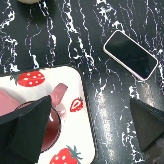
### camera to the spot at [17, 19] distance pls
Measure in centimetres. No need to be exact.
The depth is 37 centimetres.

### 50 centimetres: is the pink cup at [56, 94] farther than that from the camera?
nope

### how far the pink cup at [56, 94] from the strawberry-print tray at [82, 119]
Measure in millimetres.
Looks like 133 millimetres.

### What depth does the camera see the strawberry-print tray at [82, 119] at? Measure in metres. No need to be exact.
It's about 0.34 metres away.

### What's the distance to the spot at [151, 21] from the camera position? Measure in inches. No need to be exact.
15 inches from the camera.

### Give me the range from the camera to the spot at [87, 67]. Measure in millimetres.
Depth: 360 millimetres.

